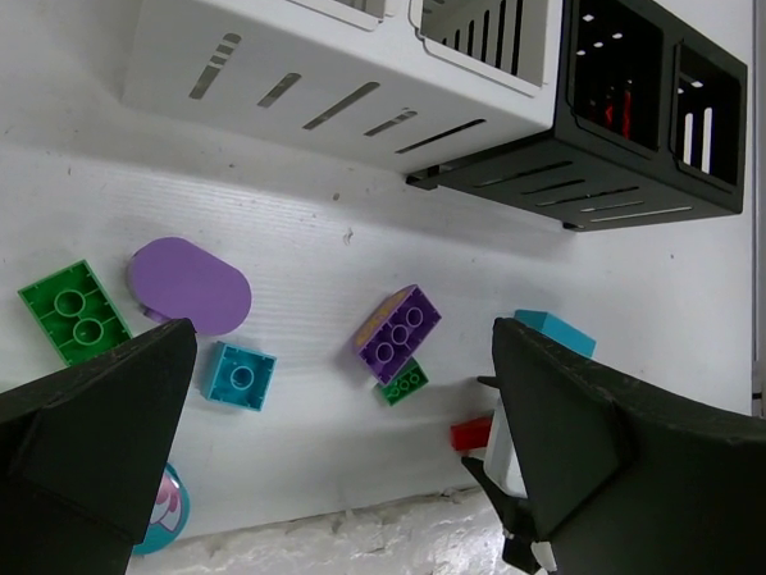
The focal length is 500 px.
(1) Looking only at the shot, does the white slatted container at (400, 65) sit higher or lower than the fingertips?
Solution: higher
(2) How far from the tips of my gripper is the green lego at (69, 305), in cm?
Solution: about 16.3 cm
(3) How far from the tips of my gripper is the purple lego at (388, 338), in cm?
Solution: about 17.9 cm
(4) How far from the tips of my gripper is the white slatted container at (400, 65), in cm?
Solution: about 11.6 cm
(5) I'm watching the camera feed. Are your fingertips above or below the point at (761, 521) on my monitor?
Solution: above
